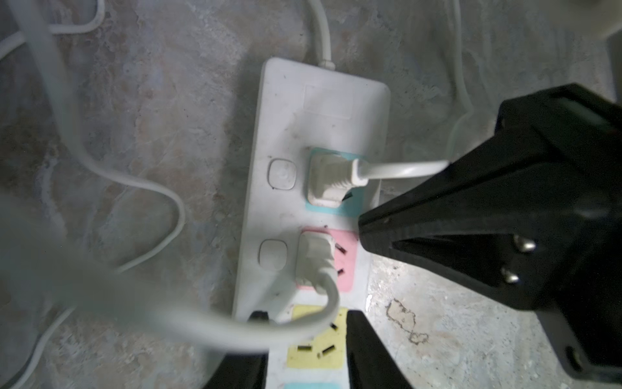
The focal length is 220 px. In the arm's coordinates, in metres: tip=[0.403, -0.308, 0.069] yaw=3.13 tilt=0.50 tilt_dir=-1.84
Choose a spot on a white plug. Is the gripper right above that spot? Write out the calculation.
White plug: at (316, 243)
Spot straight below the gripper: (300, 289)
Gap right in the picture ≈ 0.008 m
Gap up in the picture ≈ 0.027 m
Picture right, in the arm's axes = (cos(yaw), sin(yaw)) = (cos(3.13), sin(3.13)) = (-1.000, 0.012)
Picture up, in the arm's axes = (-sin(yaw), cos(yaw)) = (-0.012, -1.000)
Move = gap right · picture right + gap up · picture up = 0.008 · (-1.000, 0.012) + 0.027 · (-0.012, -1.000) = (-0.008, -0.027) m
New position = tip + move = (0.403, -0.308) + (-0.008, -0.027) = (0.395, -0.335) m
Distance to move = √((-0.008)² + (-0.027)²) = 0.028 m
Lined up (within 0.02 m)? 0.028 ≥ 0.02, so no
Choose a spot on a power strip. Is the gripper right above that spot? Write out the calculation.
Power strip: at (320, 108)
Spot straight below the gripper: (300, 289)
Gap right in the picture ≈ 0.011 m
Gap up in the picture ≈ 0.097 m
Picture right, in the arm's axes = (cos(yaw), sin(yaw)) = (cos(3.13), sin(3.13)) = (-1.000, 0.012)
Picture up, in the arm's axes = (-sin(yaw), cos(yaw)) = (-0.012, -1.000)
Move = gap right · picture right + gap up · picture up = 0.011 · (-1.000, 0.012) + 0.097 · (-0.012, -1.000) = (-0.012, -0.097) m
New position = tip + move = (0.403, -0.308) + (-0.012, -0.097) = (0.391, -0.405) m
Distance to move = √((-0.012)² + (-0.097)²) = 0.098 m
Lined up (within 0.02 m)? 0.098 ≥ 0.02, so no
